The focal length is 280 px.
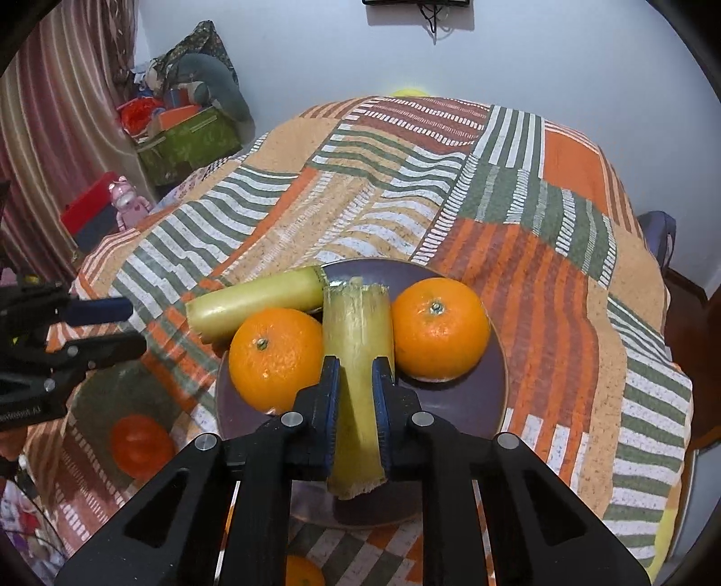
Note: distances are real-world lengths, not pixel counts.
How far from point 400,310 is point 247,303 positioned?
0.101 metres

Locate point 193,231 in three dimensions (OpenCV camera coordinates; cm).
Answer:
(-20.2, -8.5, 30.4)

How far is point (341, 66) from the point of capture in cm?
88.0

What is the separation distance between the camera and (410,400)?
0.299 feet

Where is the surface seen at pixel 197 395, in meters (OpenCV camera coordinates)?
(-0.119, 0.074, 0.181)

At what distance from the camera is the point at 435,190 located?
27.7 cm

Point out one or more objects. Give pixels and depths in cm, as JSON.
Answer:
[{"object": "plate", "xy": [478, 401], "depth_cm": 14.4}]

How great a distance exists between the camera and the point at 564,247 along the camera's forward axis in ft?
0.728

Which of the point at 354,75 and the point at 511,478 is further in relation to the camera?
the point at 354,75

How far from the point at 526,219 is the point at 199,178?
3.069 ft

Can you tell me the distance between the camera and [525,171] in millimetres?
281

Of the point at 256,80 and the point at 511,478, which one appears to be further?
the point at 256,80

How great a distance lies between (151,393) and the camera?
0.605 ft

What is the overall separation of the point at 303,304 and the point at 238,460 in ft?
0.436

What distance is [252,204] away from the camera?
33.5 cm

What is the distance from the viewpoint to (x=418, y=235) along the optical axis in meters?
0.258

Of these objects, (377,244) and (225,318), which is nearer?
(225,318)

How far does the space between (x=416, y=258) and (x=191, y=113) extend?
1429mm
